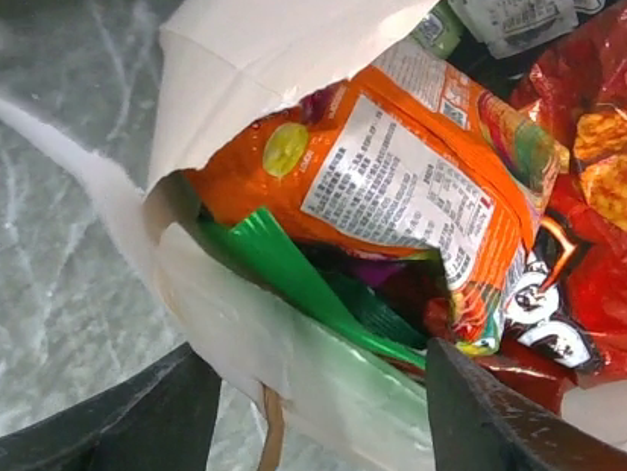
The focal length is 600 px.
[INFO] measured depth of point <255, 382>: 16 cm
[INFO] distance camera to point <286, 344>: 16 cm
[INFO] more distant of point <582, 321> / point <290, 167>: point <582, 321>
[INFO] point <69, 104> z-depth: 35 cm
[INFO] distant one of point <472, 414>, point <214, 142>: point <214, 142>
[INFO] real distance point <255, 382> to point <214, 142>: 6 cm
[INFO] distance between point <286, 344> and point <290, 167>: 5 cm
